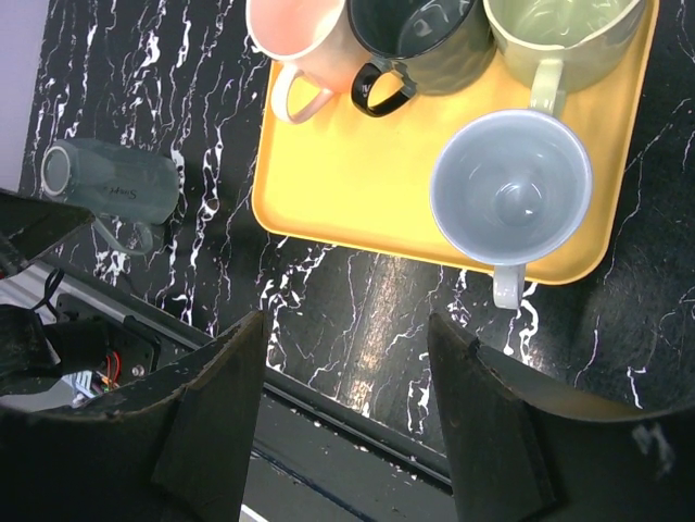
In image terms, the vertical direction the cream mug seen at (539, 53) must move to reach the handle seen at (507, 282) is down.
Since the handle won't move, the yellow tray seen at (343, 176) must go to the right in the image to meet it.
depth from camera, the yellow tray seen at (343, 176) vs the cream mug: farther
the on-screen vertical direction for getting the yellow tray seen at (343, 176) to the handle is down
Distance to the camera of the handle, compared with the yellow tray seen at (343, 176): closer.
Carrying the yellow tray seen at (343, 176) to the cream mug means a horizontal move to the right in the frame.
